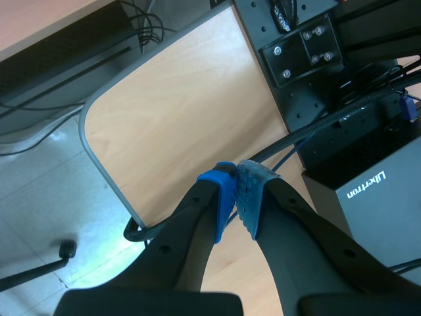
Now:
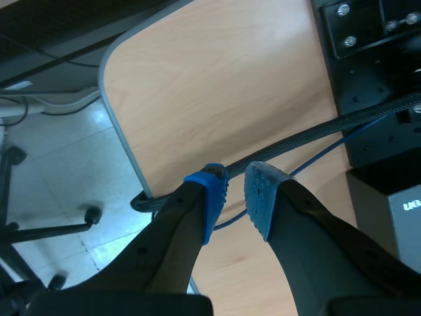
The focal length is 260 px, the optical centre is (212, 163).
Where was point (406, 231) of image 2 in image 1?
[352, 213]
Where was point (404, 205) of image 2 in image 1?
[348, 194]
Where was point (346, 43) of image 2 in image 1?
[284, 75]
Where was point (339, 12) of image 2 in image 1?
[275, 53]
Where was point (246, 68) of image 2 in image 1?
[208, 104]
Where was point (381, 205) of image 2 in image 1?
[332, 197]
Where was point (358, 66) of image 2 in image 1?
[296, 90]
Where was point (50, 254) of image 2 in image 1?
[27, 300]
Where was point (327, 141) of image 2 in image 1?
[283, 152]
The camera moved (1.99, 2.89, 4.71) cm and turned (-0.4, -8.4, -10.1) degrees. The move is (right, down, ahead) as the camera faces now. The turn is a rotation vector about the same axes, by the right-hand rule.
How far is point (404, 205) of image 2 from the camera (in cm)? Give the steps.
Same point in image 1: (348, 194)
Lens distortion: small
Corrected for the turn = (348, 194) rotated by (0.4, 8.4, 10.1) degrees = (392, 224)
Disparity in y = 224 - 205 = 19 px
Pixels from centre = 224 - 163 = 61 px
Depth = (focal length * move down - pixels from centre * move ahead) / disparity = (260 * 2.89 - 61 * 4.71) / 19 = (751.4 - 287.31) / 19 = 464.09 / 19 = 24.4 cm
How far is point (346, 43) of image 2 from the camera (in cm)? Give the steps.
Same point in image 1: (284, 75)
Lens distortion: small
Corrected for the turn = (284, 75) rotated by (0.4, 8.4, 10.1) degrees = (343, 86)
Disparity in y = 86 - 43 = 43 px
Pixels from centre = 86 - 163 = -77 px
Depth = (focal length * move down - pixels from centre * move ahead) / disparity = (260 * 2.89 - (-77) * 4.71) / 43 = (751.4 - (-362.67)) / 43 = 1114.07 / 43 = 25.9 cm
